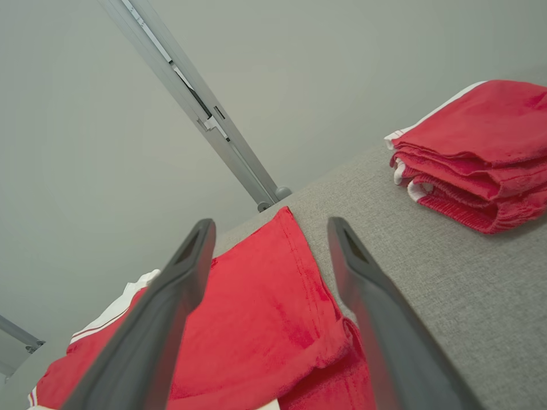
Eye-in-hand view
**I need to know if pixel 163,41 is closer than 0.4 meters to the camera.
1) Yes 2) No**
2)

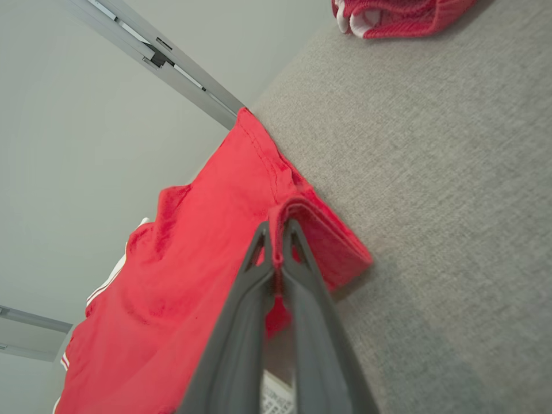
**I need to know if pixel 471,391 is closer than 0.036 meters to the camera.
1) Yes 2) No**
2)

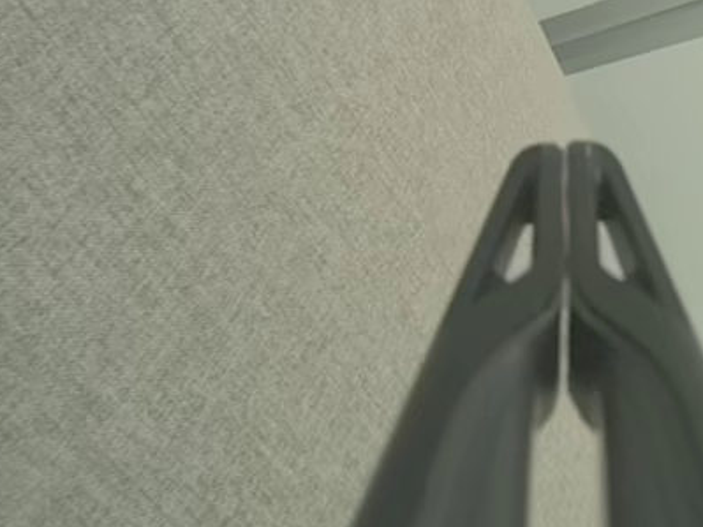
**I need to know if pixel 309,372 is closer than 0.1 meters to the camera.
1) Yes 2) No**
2)

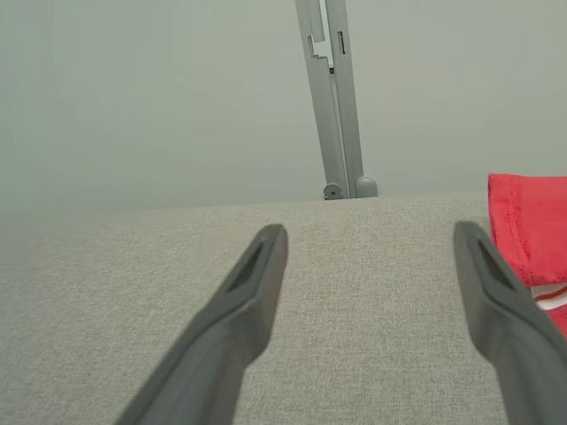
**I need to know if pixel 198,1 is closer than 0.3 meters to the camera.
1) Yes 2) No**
2)

